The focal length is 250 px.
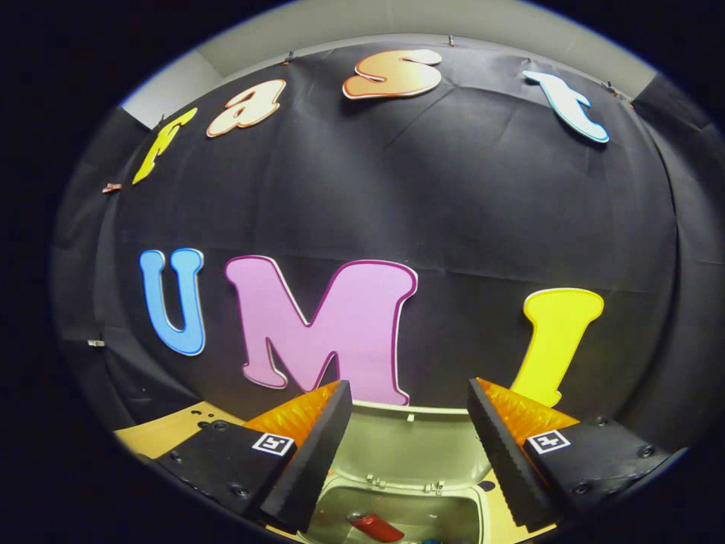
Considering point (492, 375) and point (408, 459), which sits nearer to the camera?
point (408, 459)

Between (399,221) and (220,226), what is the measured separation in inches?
13.33

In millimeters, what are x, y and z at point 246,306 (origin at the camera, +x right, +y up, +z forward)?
(-215, -68, 405)

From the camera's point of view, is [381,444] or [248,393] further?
[248,393]

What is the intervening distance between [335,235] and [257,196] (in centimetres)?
17.7

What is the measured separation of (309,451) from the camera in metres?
0.065

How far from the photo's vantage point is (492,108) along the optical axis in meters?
0.275

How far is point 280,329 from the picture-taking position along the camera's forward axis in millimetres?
393

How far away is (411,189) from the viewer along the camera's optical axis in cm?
32.3

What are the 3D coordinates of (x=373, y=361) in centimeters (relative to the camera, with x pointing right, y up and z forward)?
(1.3, -16.0, 36.1)

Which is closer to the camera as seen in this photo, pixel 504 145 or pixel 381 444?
pixel 381 444

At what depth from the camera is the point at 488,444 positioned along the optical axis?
0.073m

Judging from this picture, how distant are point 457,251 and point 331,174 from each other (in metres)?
0.233

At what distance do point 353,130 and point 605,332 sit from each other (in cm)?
59.0

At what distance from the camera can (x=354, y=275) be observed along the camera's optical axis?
0.352 metres

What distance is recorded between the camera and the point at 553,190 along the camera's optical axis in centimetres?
26.3

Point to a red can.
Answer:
(374, 527)

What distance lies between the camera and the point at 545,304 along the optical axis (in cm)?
27.9
